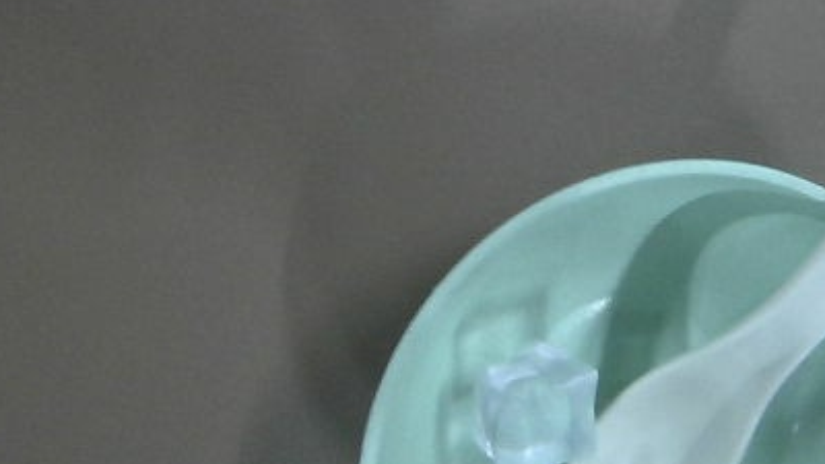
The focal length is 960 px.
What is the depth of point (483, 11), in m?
0.25
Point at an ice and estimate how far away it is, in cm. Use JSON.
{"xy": [537, 399], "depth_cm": 23.8}
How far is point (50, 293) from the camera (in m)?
0.23
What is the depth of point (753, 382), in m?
0.23
